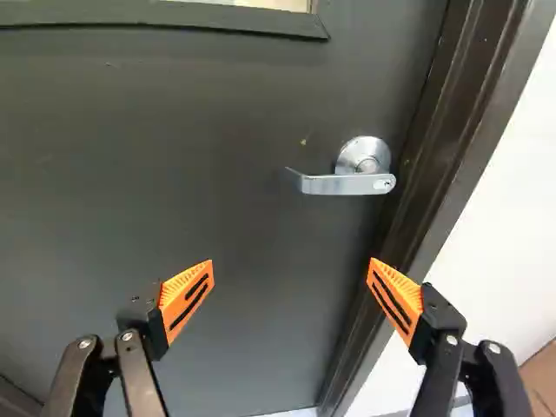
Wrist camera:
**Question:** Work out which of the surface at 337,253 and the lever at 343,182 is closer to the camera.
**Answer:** Going with the lever at 343,182.

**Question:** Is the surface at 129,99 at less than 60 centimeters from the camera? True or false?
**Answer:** true

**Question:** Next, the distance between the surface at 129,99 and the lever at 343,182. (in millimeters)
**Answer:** They're about 277 millimeters apart.

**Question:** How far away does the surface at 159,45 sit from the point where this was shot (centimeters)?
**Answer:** Roughly 22.2 centimeters.

